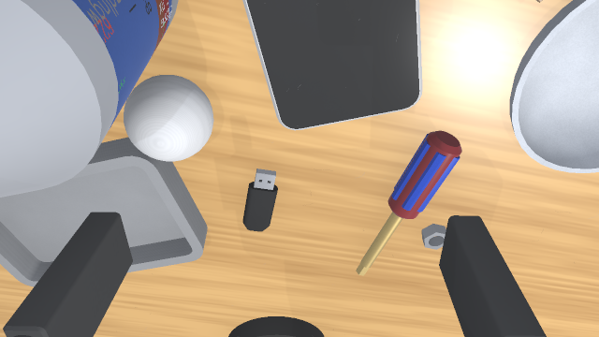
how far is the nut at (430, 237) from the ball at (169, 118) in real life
about 19.2 cm
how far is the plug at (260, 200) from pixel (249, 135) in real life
about 4.5 cm
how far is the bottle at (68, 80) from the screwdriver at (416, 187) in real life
about 19.2 cm
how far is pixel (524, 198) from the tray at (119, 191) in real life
about 26.2 cm
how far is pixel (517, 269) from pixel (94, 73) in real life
about 32.9 cm
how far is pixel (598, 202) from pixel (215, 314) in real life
about 29.8 cm
